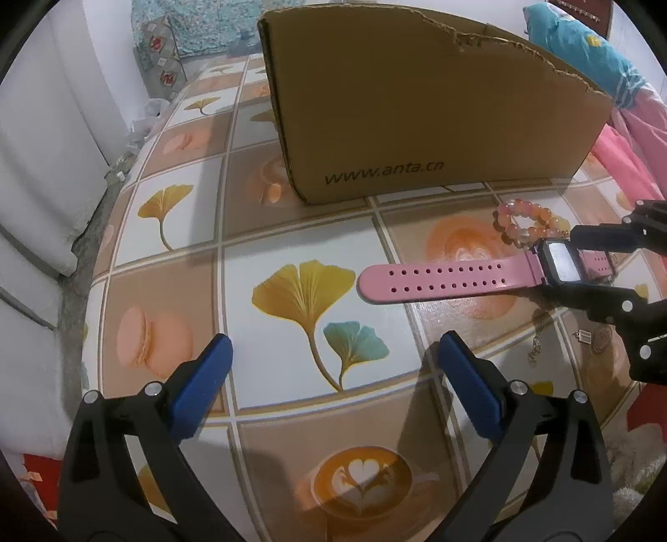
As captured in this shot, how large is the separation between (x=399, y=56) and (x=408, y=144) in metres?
0.053

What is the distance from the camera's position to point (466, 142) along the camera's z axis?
128 millimetres

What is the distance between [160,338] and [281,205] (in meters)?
0.110

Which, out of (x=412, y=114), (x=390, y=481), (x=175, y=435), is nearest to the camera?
(x=175, y=435)

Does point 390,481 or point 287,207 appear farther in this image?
point 287,207

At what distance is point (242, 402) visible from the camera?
0.328 feet

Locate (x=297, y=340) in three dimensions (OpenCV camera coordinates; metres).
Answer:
(-0.018, 0.035, 0.115)

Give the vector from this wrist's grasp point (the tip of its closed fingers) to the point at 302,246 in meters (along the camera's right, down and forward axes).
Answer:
(-0.018, -0.045, 0.010)

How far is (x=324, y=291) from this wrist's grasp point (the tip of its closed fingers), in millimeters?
23

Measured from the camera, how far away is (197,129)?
0.725 feet

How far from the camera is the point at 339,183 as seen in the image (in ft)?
0.466

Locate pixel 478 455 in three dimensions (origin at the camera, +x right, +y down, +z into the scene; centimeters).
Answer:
(6.7, 8.9, 8.1)

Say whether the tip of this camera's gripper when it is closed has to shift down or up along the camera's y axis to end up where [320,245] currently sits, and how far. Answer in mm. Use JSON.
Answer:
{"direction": "up", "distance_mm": 46}

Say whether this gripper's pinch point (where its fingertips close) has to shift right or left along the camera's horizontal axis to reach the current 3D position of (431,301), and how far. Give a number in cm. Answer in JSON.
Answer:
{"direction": "right", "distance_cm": 4.9}

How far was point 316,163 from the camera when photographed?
0.413ft

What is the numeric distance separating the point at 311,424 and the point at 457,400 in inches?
2.65

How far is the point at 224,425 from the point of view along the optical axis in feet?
0.308

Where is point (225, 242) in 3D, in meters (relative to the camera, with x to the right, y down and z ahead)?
(-0.066, -0.014, 0.144)

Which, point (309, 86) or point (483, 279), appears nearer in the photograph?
point (309, 86)

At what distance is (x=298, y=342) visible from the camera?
11.4cm

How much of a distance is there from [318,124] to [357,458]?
150 millimetres

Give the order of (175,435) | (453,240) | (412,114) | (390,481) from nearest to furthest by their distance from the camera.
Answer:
(175,435) → (390,481) → (412,114) → (453,240)

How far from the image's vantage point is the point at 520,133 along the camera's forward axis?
0.402ft

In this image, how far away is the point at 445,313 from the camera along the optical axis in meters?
0.118

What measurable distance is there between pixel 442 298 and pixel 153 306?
0.163m

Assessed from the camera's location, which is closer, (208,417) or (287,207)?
(208,417)

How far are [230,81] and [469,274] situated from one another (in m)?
0.424
